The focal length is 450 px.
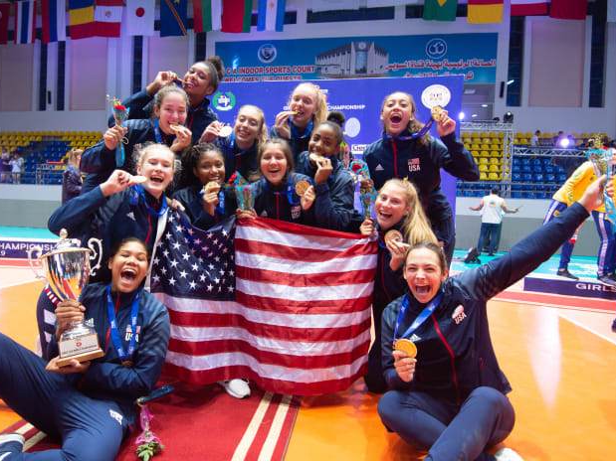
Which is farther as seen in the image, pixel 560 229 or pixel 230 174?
pixel 230 174

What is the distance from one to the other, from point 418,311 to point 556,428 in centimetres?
131

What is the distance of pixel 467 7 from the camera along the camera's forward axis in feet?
58.4

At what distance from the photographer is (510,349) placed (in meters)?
4.73

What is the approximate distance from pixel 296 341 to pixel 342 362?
1.22 feet

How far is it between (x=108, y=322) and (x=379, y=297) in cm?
197

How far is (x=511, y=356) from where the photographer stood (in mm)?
4494

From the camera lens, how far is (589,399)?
138 inches

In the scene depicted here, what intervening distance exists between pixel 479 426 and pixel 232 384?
172 centimetres

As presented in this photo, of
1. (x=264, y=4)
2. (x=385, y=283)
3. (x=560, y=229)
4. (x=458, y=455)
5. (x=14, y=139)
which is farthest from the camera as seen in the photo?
(x=14, y=139)

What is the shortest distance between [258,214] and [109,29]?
17.6 m

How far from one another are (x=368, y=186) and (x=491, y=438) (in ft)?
5.74

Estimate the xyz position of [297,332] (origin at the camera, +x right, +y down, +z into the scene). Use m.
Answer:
(-0.08, 0.71, 3.15)

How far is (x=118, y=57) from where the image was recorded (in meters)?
19.8

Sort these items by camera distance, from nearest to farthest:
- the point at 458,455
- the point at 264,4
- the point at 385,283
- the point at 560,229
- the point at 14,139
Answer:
1. the point at 458,455
2. the point at 560,229
3. the point at 385,283
4. the point at 264,4
5. the point at 14,139

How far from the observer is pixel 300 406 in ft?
10.2

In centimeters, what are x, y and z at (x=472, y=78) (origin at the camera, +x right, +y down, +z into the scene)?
(625, -583, 1791)

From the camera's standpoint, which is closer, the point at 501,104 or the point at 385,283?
the point at 385,283

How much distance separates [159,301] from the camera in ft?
9.39

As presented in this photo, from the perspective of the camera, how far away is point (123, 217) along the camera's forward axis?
2.87m

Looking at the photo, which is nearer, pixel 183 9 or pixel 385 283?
pixel 385 283

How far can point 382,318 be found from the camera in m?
2.71

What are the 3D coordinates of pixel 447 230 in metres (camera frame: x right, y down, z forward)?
(1.15, 0.00, 3.86)
